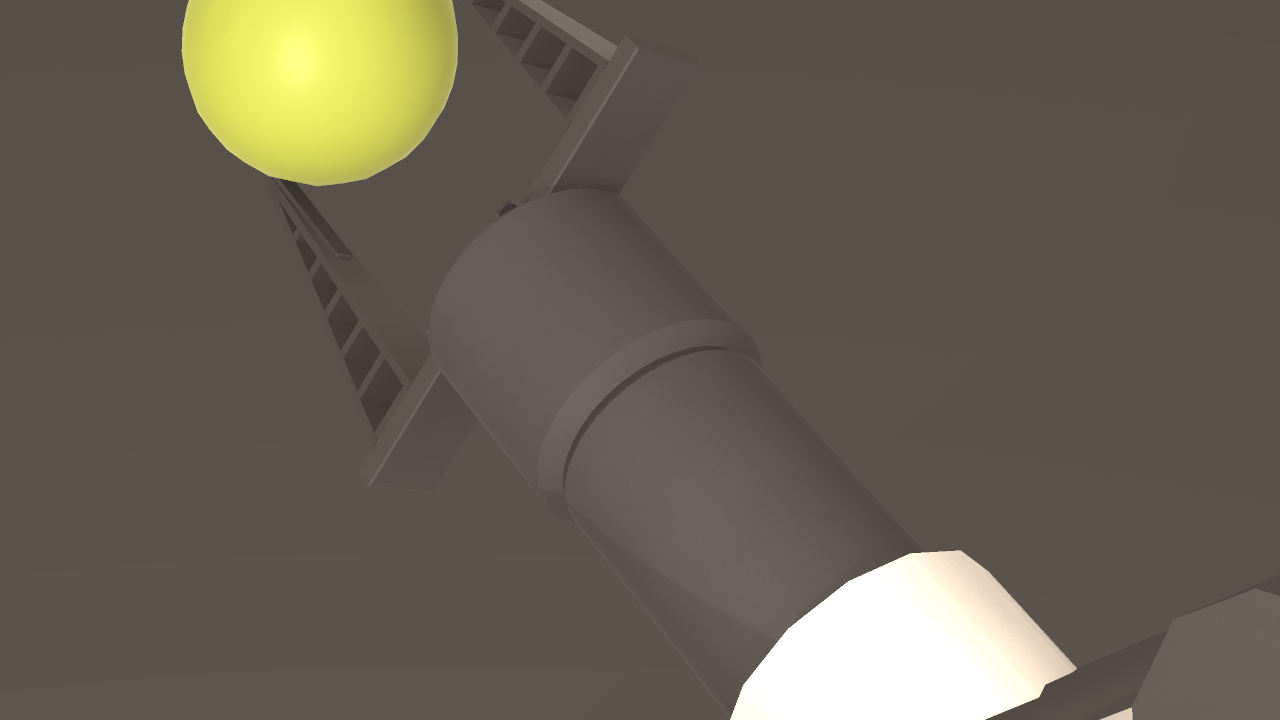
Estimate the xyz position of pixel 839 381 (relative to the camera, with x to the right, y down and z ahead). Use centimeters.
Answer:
(16.6, 1.8, 221.1)

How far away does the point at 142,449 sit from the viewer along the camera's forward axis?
2135 millimetres

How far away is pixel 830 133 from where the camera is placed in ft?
8.242

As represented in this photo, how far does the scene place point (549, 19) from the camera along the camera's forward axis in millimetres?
630

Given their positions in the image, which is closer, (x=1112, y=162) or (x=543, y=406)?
(x=543, y=406)

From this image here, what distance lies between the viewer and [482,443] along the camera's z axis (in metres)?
2.144

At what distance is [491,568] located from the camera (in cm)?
202.5

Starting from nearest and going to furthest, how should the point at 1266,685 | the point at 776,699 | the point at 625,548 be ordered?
the point at 1266,685, the point at 776,699, the point at 625,548

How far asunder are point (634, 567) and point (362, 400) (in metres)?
0.118

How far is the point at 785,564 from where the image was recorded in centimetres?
54.1

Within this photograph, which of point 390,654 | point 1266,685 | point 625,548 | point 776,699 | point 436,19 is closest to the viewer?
point 1266,685

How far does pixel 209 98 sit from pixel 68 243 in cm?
173.5

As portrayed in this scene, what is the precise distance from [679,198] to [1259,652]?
2.112 m

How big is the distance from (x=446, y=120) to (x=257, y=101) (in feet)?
6.145

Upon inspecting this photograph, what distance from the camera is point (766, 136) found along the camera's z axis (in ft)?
8.226

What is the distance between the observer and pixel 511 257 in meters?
0.601

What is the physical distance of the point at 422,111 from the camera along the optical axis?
67.7cm

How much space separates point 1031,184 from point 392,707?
865mm

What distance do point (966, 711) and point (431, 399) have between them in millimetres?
186

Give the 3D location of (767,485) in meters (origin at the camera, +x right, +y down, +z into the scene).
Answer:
(0.027, 0.026, 0.554)

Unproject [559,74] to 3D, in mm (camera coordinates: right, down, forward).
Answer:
(-19, -67, 624)

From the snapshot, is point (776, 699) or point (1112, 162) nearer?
point (776, 699)

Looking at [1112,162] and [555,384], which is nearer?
[555,384]
